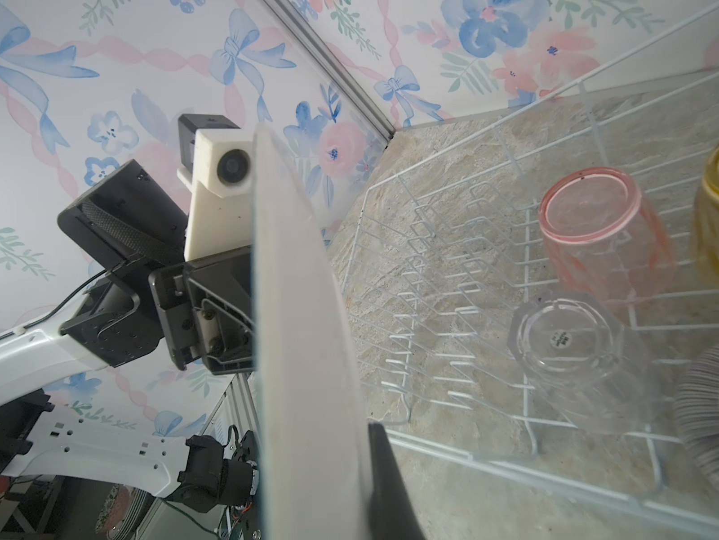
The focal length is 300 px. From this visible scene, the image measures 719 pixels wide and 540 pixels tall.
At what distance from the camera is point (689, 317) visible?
25.5 centimetres

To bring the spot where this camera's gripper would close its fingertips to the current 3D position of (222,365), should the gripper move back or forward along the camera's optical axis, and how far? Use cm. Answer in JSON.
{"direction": "forward", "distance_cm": 8.1}

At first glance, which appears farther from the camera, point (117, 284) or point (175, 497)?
point (175, 497)

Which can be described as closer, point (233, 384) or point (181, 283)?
point (181, 283)

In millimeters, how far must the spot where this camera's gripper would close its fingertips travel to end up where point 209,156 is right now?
147

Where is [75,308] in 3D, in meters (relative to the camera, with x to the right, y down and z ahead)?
(-0.254, 0.032, 0.259)

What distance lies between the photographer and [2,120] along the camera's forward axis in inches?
18.79

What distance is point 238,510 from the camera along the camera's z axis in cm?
52.4

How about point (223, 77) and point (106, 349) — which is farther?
point (223, 77)

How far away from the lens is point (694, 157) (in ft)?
0.99

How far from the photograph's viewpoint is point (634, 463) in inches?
9.41

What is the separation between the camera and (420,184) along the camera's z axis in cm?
59.9

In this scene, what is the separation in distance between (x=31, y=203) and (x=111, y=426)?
41.5cm

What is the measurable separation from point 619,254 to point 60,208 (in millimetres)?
818

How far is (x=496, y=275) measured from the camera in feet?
1.29

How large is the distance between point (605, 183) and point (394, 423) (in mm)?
327

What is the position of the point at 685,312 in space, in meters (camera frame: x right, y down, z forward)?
(0.266, 0.032, 0.258)

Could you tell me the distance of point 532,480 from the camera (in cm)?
27.4

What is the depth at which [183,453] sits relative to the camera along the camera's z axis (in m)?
0.46

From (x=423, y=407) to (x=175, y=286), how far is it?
12.44 inches

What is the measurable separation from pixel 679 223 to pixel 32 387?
0.63 m

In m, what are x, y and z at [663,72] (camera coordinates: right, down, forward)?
(0.358, -0.218, 0.372)

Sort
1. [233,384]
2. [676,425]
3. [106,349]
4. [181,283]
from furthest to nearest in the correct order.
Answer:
1. [233,384]
2. [106,349]
3. [676,425]
4. [181,283]

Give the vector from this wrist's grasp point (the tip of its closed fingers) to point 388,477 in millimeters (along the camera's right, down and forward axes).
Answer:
(12, -5, -23)

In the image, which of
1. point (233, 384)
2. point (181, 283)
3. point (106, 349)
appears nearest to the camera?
point (181, 283)

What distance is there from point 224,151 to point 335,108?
0.68 m

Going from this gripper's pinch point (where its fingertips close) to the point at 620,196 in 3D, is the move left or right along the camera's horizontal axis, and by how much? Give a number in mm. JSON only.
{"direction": "right", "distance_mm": 189}
